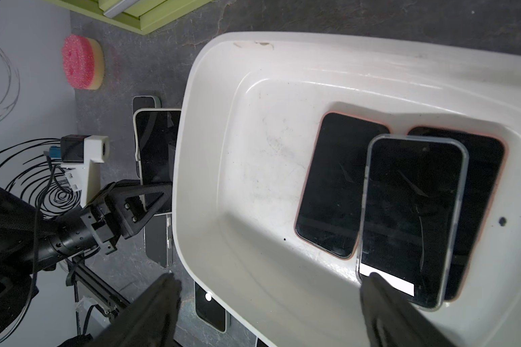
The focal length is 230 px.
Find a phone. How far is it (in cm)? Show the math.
Pixel: (213, 313)
Endpoints: (194, 296), (227, 328)
Span in pixels = sqrt((227 - 194)^2 + (328 - 296)^2) = 46 px
Real span ≈ 7.8 cm
Distance = focal length * real span / span in pixels = 230 * 7.8 / 46 = 39.0 cm
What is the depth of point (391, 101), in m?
0.225
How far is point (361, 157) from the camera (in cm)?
23.8
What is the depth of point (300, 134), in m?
0.277
